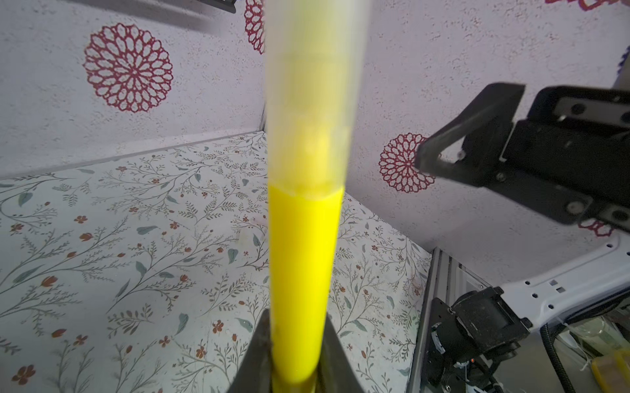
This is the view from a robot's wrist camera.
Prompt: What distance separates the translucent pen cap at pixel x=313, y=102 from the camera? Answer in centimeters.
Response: Looks like 3.4 centimeters.

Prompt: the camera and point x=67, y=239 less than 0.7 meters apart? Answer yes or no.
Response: Yes.

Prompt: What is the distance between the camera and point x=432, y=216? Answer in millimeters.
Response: About 662 millimeters from the camera.

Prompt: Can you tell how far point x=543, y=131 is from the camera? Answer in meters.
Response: Depth: 0.142 meters.

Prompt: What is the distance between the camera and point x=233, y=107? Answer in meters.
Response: Around 0.753 meters.

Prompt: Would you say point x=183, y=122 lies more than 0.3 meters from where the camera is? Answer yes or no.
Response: Yes.

